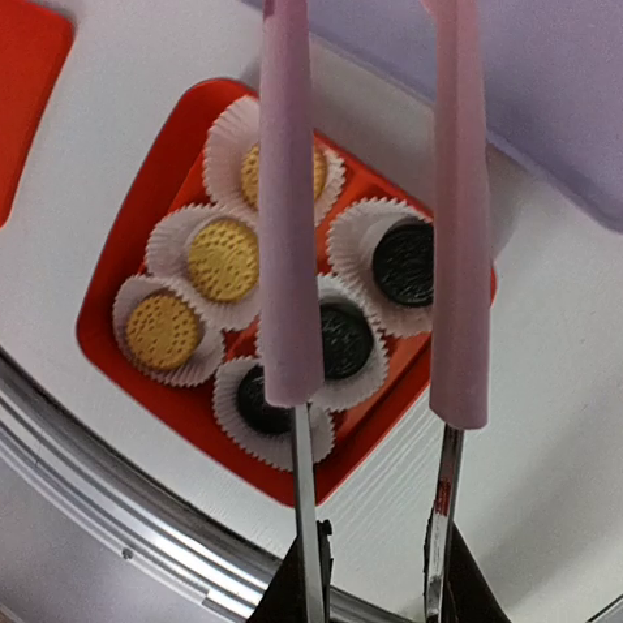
In image terms, which way, right or left, should the gripper shift to go from the yellow cookie at <223, 257> over to the dark cookie at <403, 257>?
=> right
If you guide a person sharing the camera's view toward the lavender tray at <611, 89> by clock directions, with 12 straight ahead, is it closer to 9 o'clock or 3 o'clock?
=> 3 o'clock
If the wrist rolled 180 degrees so the camera is upside down, would the yellow cookie at <223, 257> show up to the right or left of the dark cookie at <403, 257>?
=> right
Would a gripper entering from the right border of the photo reach the lavender tray at <611, 89> sooner than one entering from the left border?
=> yes
